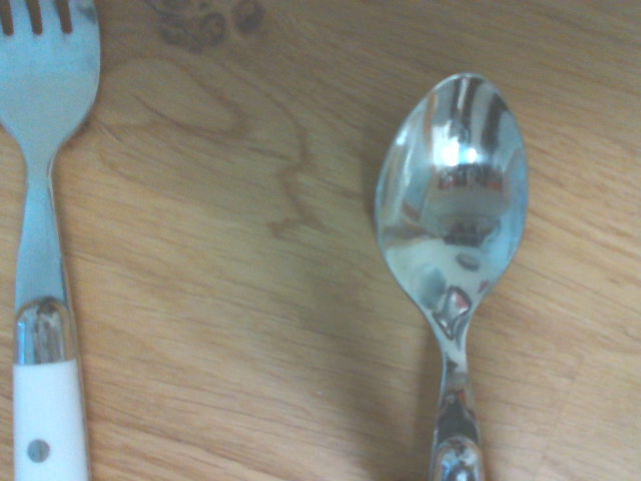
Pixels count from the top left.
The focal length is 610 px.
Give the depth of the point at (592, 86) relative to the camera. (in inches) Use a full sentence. The depth of the point at (592, 86) is 6.2 inches.
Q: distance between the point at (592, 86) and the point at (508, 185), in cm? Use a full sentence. Taking depth into account, the point at (592, 86) and the point at (508, 185) are 3.9 centimeters apart.
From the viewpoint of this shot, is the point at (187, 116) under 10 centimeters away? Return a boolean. False
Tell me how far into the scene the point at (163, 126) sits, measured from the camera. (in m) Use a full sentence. The camera is separated from the point at (163, 126) by 0.156 meters.
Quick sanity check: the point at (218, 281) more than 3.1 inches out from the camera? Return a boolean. True
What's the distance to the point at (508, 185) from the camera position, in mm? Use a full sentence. The camera sees the point at (508, 185) at a depth of 144 millimeters.
